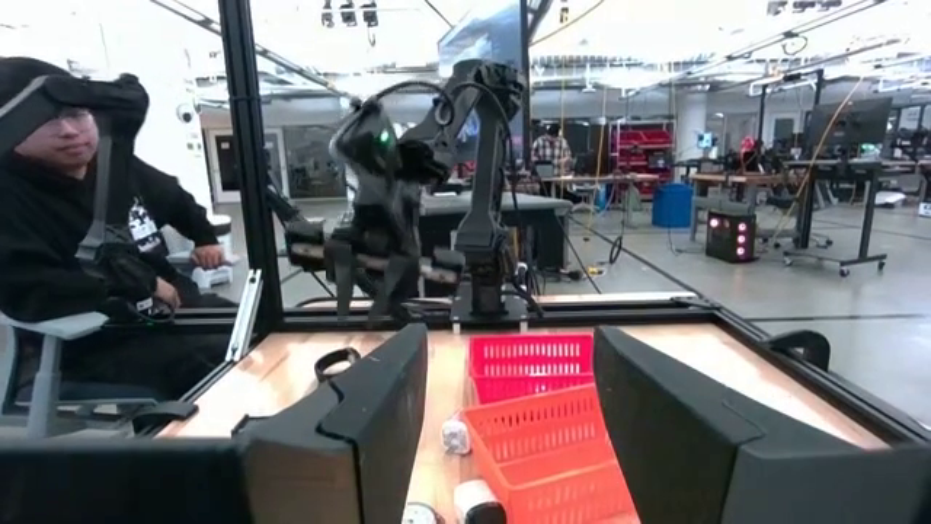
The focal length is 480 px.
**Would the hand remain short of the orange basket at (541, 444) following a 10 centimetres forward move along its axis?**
Yes

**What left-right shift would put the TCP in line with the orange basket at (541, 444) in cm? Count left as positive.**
-6.0

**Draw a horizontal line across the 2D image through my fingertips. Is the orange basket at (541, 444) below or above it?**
Below

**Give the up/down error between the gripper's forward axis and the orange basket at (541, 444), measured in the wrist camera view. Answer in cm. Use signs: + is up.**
-26.2

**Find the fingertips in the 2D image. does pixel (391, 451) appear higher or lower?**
Lower

